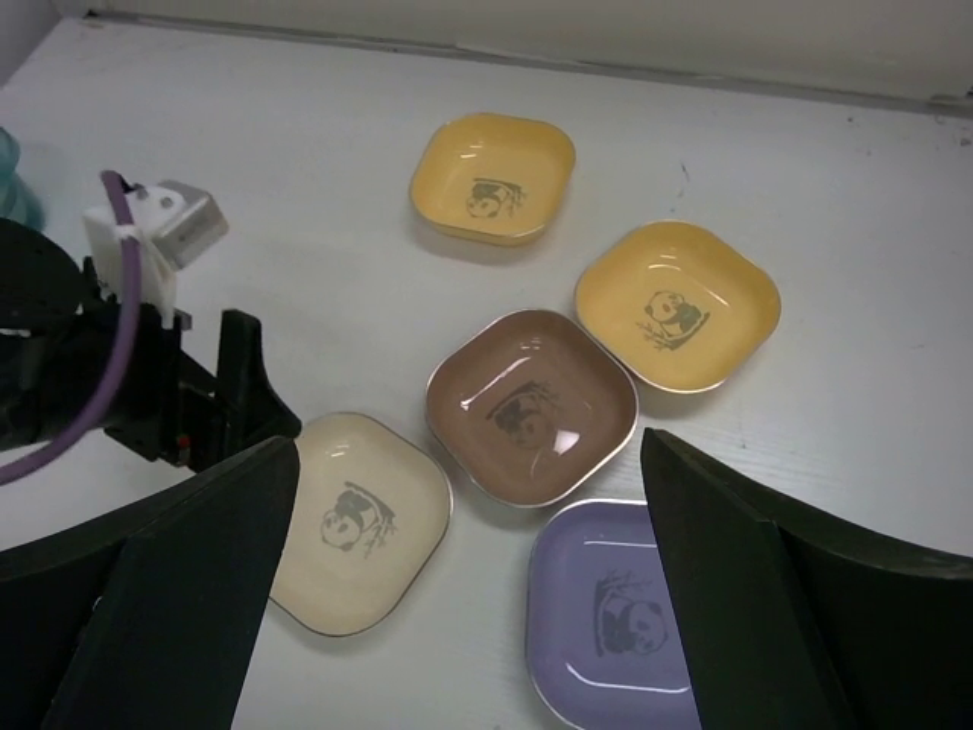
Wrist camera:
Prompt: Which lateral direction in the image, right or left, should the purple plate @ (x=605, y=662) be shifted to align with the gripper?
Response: Left.

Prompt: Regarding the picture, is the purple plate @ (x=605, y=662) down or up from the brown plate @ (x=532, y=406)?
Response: Down.

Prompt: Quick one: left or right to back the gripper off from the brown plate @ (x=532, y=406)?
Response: Left.

